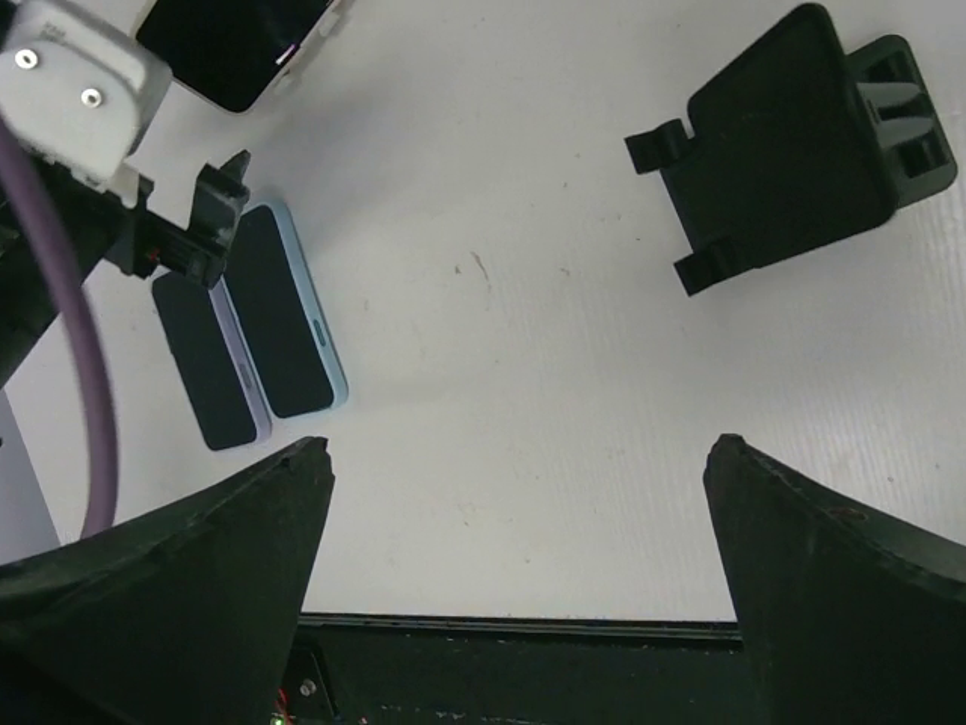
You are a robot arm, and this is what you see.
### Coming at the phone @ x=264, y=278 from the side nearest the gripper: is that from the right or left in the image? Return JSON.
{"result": "right"}

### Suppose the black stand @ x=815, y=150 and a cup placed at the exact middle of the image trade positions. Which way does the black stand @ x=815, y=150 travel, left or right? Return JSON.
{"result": "left"}

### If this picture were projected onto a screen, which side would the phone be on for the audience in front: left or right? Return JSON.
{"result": "left"}

